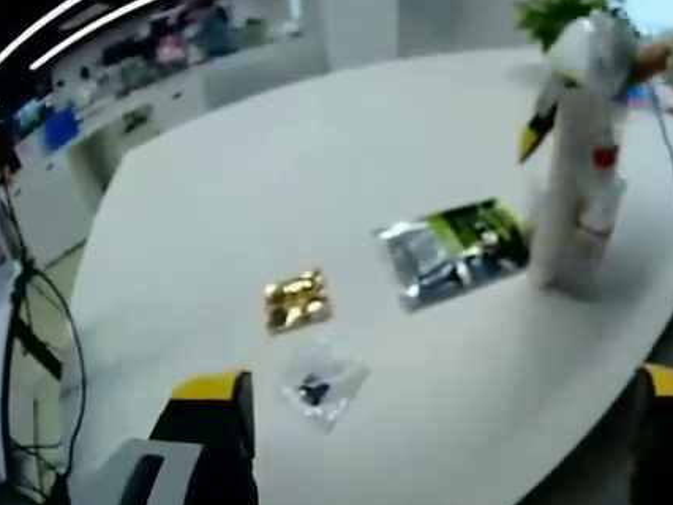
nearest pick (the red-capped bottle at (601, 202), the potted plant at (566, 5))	red-capped bottle
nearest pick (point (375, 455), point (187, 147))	point (375, 455)
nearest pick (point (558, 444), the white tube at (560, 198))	point (558, 444)
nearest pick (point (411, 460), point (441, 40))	point (411, 460)
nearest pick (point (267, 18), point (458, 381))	point (458, 381)
